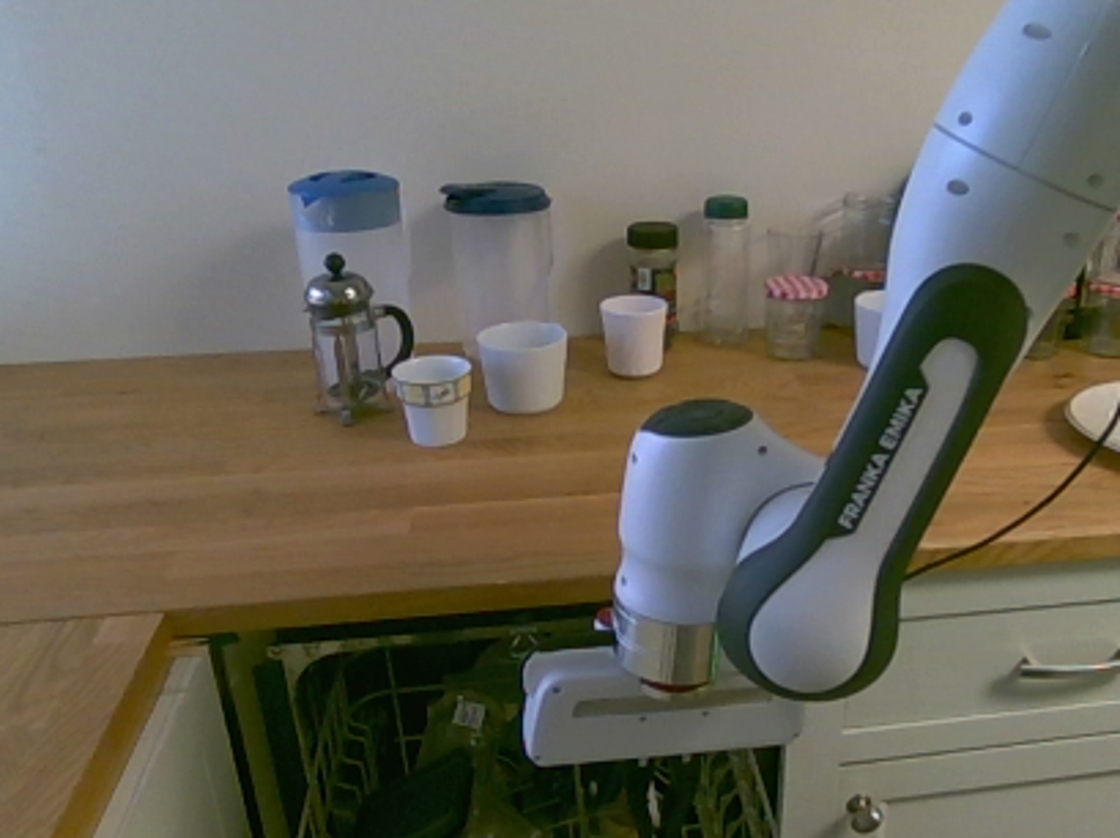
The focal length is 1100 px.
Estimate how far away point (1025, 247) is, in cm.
55.8
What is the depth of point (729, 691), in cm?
76.3
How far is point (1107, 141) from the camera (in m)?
0.543
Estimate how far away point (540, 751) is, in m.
0.745
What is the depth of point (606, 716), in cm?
74.6
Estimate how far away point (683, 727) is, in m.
0.763
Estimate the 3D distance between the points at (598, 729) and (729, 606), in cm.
18.9
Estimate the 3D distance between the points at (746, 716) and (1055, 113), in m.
0.441
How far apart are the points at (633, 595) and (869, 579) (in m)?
0.181
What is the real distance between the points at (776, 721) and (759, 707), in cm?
1.9
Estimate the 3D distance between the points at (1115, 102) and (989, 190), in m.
0.070
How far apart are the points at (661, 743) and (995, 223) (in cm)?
41.5
